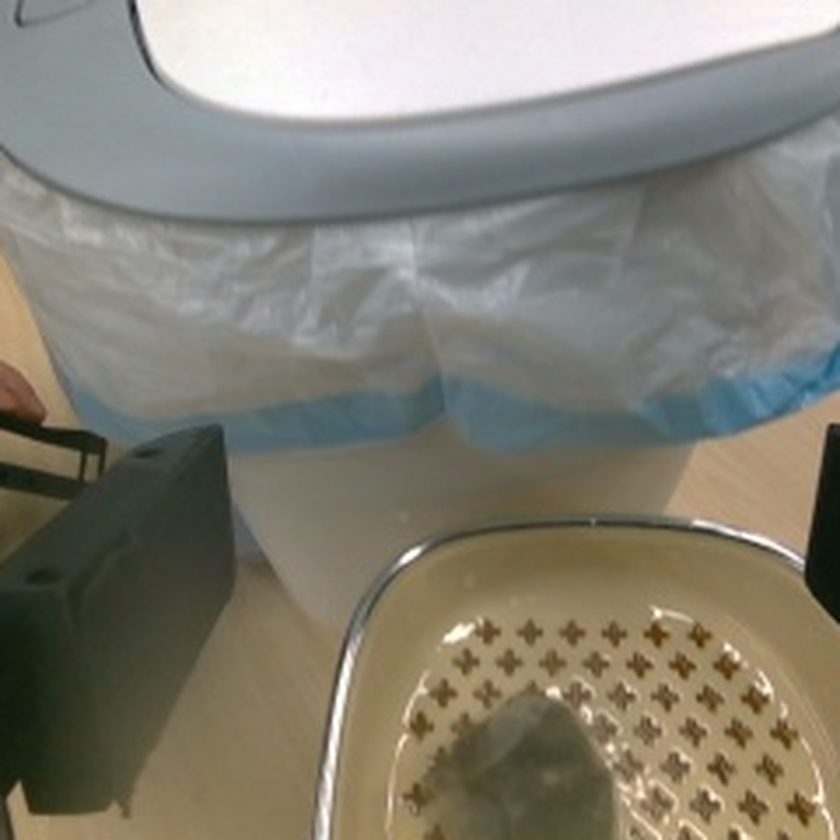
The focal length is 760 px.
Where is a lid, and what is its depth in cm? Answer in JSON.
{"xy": [190, 110], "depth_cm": 13.7}
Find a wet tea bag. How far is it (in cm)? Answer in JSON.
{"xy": [519, 778], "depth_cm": 19.1}
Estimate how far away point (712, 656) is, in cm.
22.4
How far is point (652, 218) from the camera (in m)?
0.145
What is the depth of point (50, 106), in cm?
14.6
